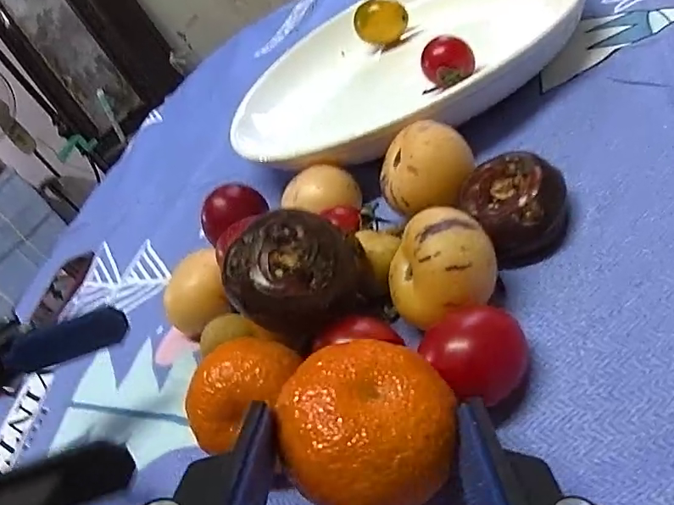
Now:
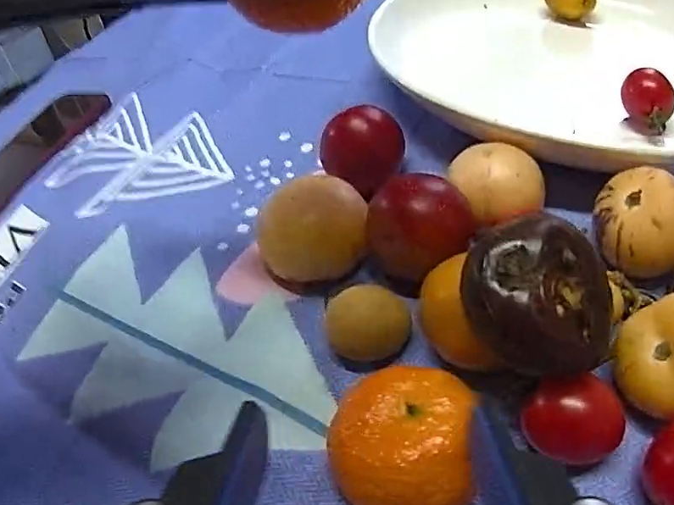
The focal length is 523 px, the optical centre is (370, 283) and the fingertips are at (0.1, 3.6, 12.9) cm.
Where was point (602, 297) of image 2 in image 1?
[338, 249]
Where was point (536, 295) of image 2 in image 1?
[264, 270]
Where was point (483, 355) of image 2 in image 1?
[267, 333]
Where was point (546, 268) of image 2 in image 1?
[267, 247]
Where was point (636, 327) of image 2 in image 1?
[395, 262]
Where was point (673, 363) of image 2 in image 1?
[414, 277]
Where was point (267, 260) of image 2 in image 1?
[178, 327]
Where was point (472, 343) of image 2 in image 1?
[267, 327]
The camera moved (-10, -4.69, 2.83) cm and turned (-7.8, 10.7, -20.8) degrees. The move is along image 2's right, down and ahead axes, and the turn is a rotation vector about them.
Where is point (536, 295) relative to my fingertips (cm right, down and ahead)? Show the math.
In image 1: (264, 270)
Lens distortion: small
Without the rotation = (264, 270) rotated by (7.8, -10.7, 20.8) degrees = (182, 138)
Parallax in x = 182 - 536 = -354 px
Pixels from centre = 182 - 370 = -188 px
Depth = (focal length * move right - pixels from centre * move ahead) / parallax = (523 * (-10) - (-188) * 2.83) / (-354) = (-5230 - (-532.04)) / (-354) = -4697.96 / (-354) = 13.3 cm
Right of the camera ≈ 4.4 cm
Down from the camera ≈ 0.3 cm
Offset = (right, down, depth) - fingertips = (4.4, 0.3, 13.3) - (0.1, 3.6, 12.9) = (4.3, -3.3, 0.4) cm
Would the fingertips close on that exact spot? no
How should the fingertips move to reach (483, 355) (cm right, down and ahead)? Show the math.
In image 1: (267, 333)
Lens distortion: small
Without the rotation = (267, 333) rotated by (7.8, -10.7, 20.8) degrees = (163, 203)
Parallax in x = 163 - 483 = -320 px
Pixels from centre = 163 - 370 = -207 px
Depth = (focal length * move right - pixels from centre * move ahead) / parallax = (523 * (-10) - (-207) * 2.83) / (-320) = (-5230 - (-585.81)) / (-320) = -4644.19 / (-320) = 14.5 cm
Right of the camera = (x - centre x) * depth / focal length = (483 - 370) * 14.5 / 523 = 3.1 cm
Down from the camera = (y - centre y) * depth / focal length = (355 - 283) * 14.5 / 523 = 2.0 cm
Offset = (right, down, depth) - fingertips = (3.1, 2.0, 14.5) - (0.1, 3.6, 12.9) = (3.0, -1.6, 1.6) cm
Would the fingertips close on that exact spot? no
